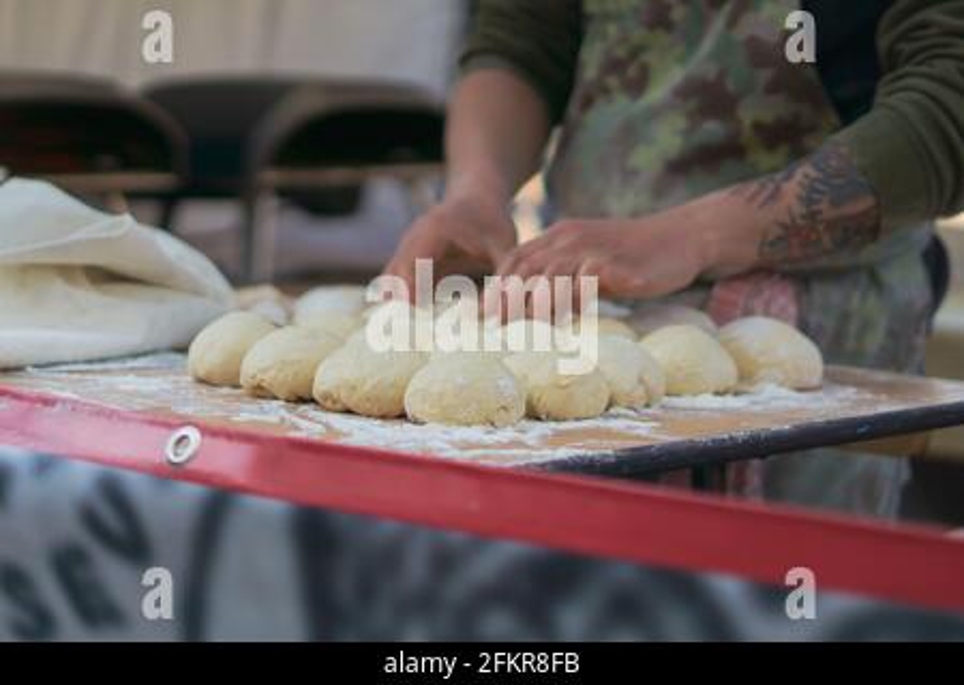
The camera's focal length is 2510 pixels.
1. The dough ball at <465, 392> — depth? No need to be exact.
6 feet
